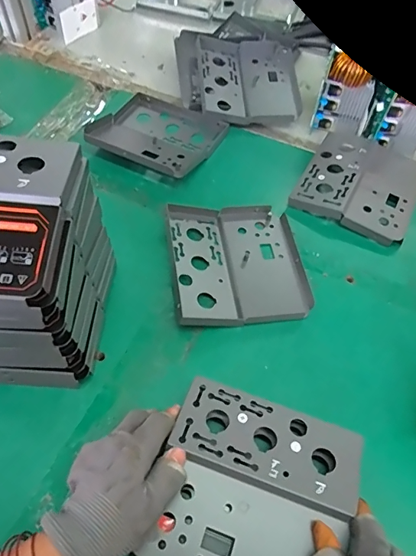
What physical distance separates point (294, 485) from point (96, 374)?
0.678 ft

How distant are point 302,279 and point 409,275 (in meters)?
0.130

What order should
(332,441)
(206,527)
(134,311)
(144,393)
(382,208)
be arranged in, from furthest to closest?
(382,208), (134,311), (144,393), (332,441), (206,527)

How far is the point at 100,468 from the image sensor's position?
0.312 m

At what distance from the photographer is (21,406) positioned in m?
0.412

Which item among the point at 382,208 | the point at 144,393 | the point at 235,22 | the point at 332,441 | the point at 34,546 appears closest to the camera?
the point at 34,546

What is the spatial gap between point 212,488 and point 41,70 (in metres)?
0.684

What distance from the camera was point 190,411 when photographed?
37.3 centimetres

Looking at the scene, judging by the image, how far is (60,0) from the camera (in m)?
0.719

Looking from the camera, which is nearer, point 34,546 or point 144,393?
point 34,546

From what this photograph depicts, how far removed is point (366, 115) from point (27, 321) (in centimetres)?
53.9

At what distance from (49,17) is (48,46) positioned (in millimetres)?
53

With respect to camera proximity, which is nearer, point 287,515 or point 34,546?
point 34,546

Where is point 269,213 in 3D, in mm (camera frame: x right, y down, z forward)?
(77, -81, 542)

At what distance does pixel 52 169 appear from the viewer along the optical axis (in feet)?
1.087

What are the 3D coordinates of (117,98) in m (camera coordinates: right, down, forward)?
(-0.141, -0.279, 0.674)

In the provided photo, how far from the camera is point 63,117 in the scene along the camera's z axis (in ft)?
2.109

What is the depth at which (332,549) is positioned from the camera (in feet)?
1.002

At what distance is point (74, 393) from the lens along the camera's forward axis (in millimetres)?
414

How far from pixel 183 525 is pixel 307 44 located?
80.0cm

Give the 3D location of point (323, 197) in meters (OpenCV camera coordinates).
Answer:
(0.146, -0.101, 0.547)

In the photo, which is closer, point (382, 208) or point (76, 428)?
point (76, 428)

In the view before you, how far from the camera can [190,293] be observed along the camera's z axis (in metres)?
0.463
